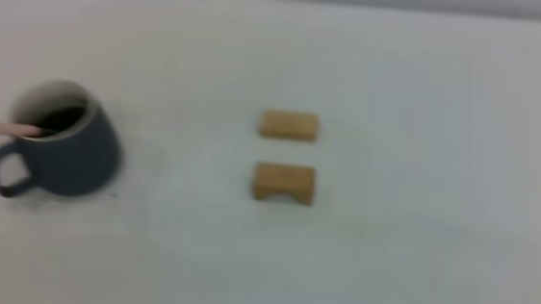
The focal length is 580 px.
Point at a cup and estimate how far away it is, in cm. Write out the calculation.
Location: (66, 149)
Endpoints: (58, 81), (60, 195)
Size in pixels = √((60 − 58)² + (195 − 81)²) = 114 px
Actual size ≈ 11.2 cm
Distance = focal length × actual size / size in pixels = 580 × 11.2 / 114 = 57.0 cm
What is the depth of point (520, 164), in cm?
62.4
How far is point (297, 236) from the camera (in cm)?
56.9
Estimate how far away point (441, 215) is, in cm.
58.7
